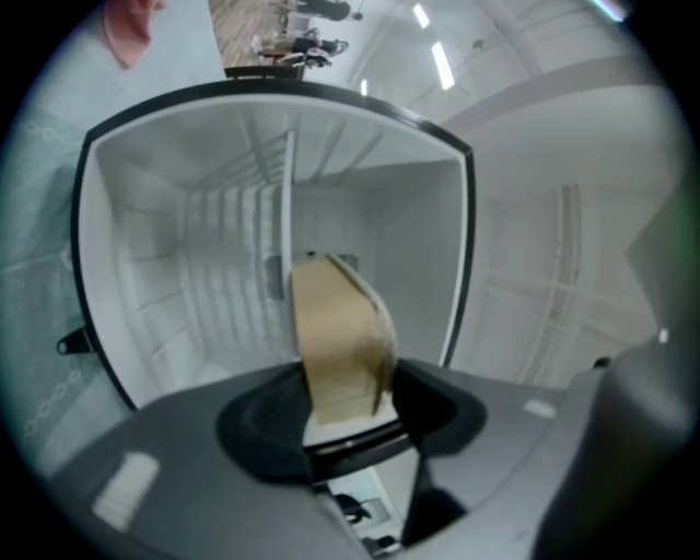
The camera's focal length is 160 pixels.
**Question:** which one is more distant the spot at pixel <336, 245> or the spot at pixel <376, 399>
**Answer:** Between the spot at pixel <336, 245> and the spot at pixel <376, 399>, the one lying at greater depth is the spot at pixel <336, 245>.

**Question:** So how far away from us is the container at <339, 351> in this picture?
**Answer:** The container at <339, 351> appears at a camera distance of 7.6cm.

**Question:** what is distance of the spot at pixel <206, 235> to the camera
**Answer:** The distance from the camera to the spot at pixel <206, 235> is 23.8cm.

